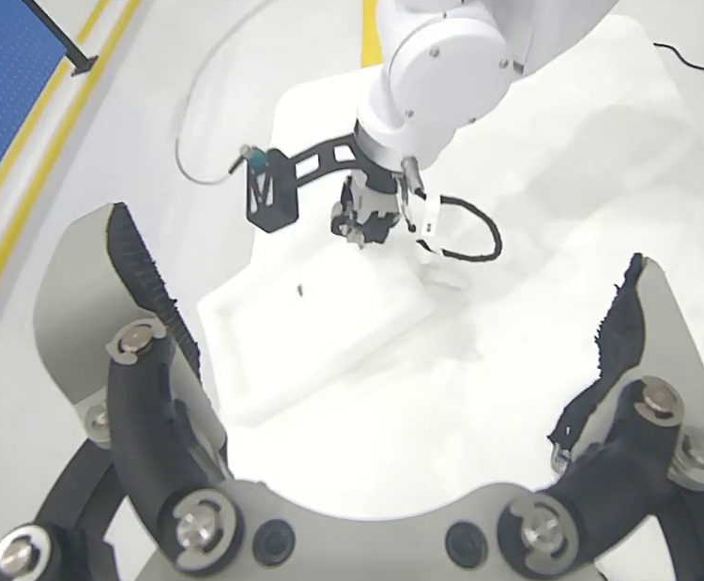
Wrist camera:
Operator: how far away is pixel [326, 23] from the camera in this shot
Robot: 1.94 metres
Operator: how far away is pixel [136, 335] from the camera in this shot
Robot: 0.09 metres
Operator: how far away is pixel [228, 505] from the camera in this shot
Robot: 0.07 metres
